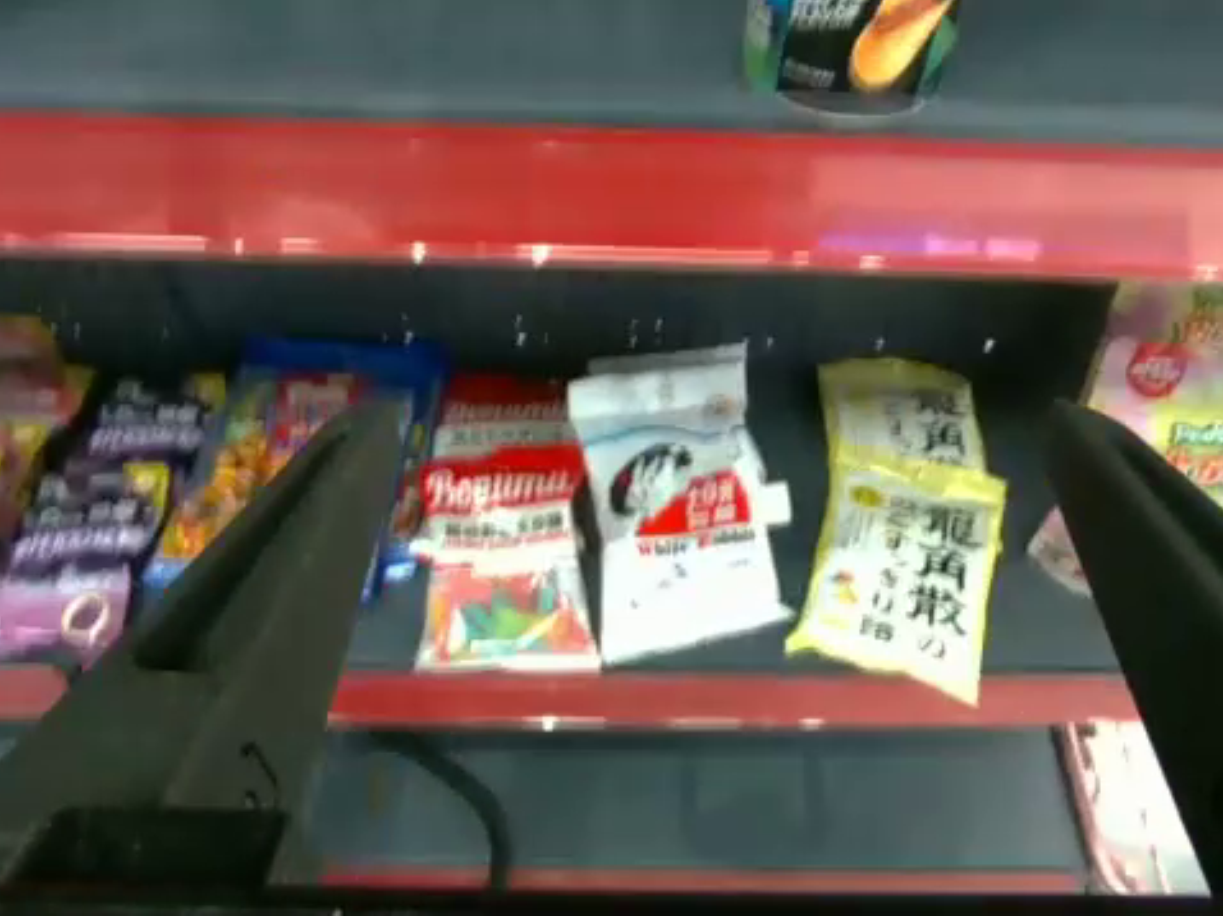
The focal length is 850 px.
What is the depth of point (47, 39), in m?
0.278
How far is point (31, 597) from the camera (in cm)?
59.9
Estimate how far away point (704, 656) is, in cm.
59.6
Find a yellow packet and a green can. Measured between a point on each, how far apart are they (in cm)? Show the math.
Yellow packet: at (907, 520), depth ~ 64.7 cm
Green can: at (853, 42), depth ~ 24.1 cm
Gap in the image plane ~ 21.7 cm
Depth gap = 64.7 - 24.1 = 40.6 cm
Total distance = sqrt(gap in the image plane**2 + depth gap**2) = sqrt(21.7**2 + 40.6**2) = 46.0 cm
